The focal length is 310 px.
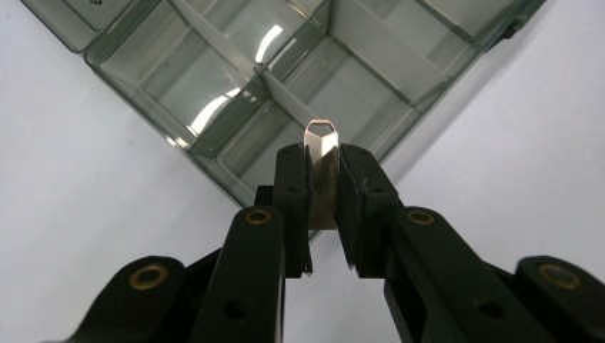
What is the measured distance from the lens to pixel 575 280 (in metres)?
0.05

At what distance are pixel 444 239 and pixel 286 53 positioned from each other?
112mm

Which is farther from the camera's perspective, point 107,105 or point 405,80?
point 107,105

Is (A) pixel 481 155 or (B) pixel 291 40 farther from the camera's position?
(A) pixel 481 155

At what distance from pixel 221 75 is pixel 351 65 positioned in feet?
0.24

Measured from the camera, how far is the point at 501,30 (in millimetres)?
134

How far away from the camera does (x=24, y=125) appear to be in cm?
17.7

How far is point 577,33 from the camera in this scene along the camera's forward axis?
17.1 centimetres

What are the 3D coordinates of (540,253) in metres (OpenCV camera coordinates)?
(0.128, 0.044, 0.165)

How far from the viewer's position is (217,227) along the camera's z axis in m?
0.17

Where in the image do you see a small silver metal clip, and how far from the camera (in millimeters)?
[323,175], 100 millimeters

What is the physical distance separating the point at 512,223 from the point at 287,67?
14.7 cm

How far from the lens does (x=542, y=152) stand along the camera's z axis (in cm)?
16.8

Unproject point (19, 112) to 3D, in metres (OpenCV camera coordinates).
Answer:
(-0.163, -0.034, 0.177)

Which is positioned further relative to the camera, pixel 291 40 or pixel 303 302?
pixel 303 302

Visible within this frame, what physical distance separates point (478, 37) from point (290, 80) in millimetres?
103

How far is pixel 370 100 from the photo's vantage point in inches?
6.76

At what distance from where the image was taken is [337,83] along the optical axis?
0.17 meters
